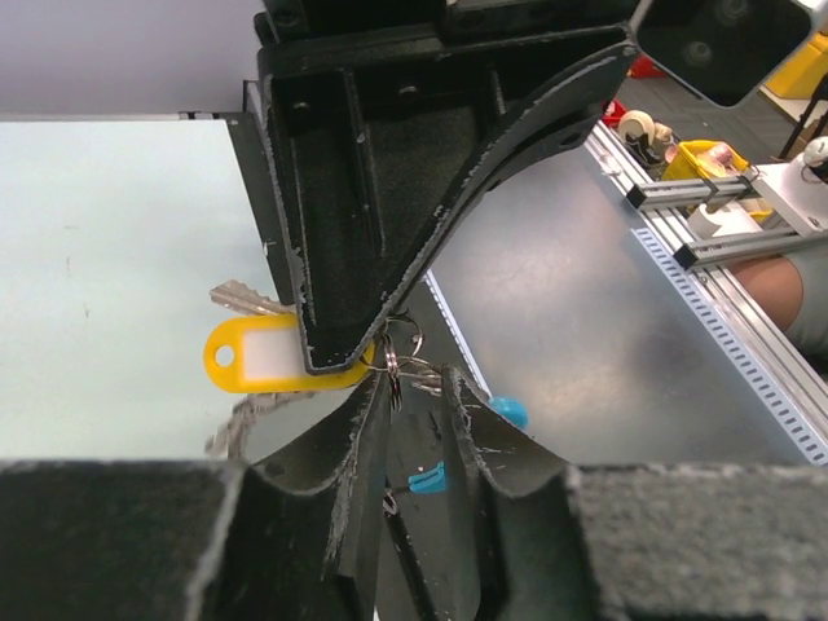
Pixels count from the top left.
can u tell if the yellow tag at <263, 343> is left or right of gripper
Left
